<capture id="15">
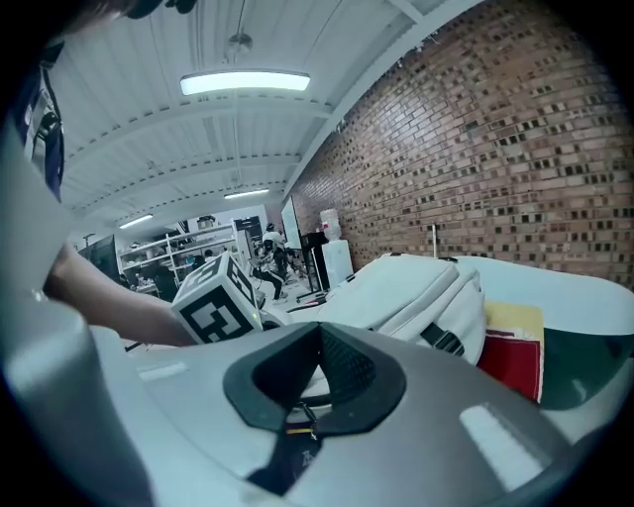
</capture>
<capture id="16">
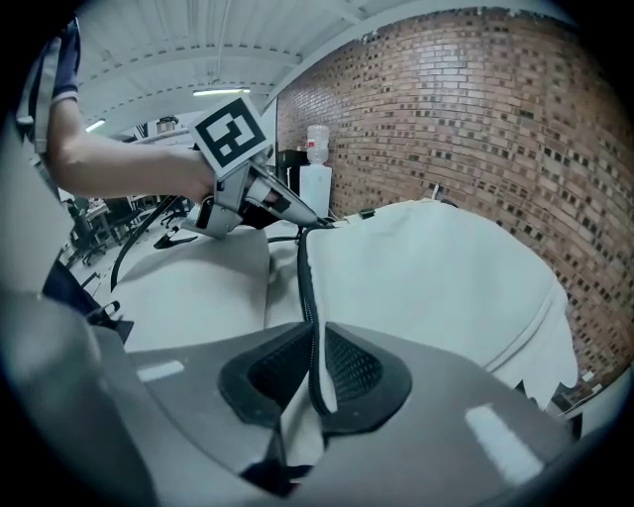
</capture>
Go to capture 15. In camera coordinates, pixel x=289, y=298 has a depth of 252 cm.
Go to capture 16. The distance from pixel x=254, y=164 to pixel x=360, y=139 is 161 cm.
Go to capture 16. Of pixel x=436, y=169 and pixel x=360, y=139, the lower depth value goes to pixel x=436, y=169.
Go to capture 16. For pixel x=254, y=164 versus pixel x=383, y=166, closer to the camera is pixel x=254, y=164.
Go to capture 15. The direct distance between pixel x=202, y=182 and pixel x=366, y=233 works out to 386 cm.
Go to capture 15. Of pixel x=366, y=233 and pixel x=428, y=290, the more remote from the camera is pixel x=366, y=233.
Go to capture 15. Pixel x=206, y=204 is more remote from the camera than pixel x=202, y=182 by 67 cm.
